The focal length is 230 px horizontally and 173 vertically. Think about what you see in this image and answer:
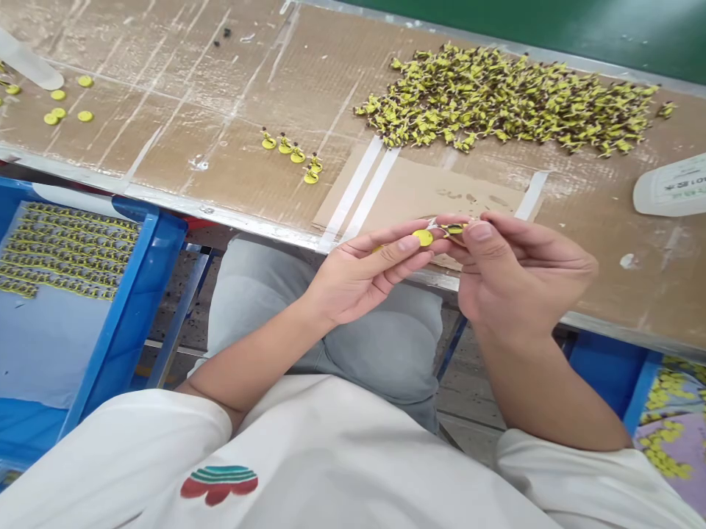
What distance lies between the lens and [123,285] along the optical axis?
1.116 feet

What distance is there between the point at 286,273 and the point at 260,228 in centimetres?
11.4

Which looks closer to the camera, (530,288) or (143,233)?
(530,288)

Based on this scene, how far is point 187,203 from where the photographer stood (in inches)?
10.21

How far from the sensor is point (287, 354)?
0.225 metres

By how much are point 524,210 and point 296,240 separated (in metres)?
0.279

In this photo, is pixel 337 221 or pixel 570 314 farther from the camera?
pixel 570 314

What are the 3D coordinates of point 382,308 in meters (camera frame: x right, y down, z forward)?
(0.040, 0.085, 0.347)

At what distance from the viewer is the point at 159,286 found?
0.437 meters

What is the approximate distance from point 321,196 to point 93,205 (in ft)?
1.837

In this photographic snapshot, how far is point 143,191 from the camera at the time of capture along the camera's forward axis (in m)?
0.251

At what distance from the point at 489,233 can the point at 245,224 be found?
246mm

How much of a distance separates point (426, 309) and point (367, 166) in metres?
0.270

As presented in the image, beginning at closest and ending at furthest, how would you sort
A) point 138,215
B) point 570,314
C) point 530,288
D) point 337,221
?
point 530,288 → point 337,221 → point 570,314 → point 138,215

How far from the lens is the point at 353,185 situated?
28.5 centimetres

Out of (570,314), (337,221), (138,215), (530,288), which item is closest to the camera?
(530,288)

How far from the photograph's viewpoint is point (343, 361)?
365 mm

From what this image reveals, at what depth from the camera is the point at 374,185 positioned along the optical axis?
29.0cm

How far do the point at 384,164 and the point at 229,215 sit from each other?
0.210 meters

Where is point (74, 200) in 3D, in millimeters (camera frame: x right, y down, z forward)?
(-620, -190, 416)

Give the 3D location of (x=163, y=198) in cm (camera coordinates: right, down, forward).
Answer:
(-23.9, -11.1, 25.5)

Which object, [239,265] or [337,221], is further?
[239,265]

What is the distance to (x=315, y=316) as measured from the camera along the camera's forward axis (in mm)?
206
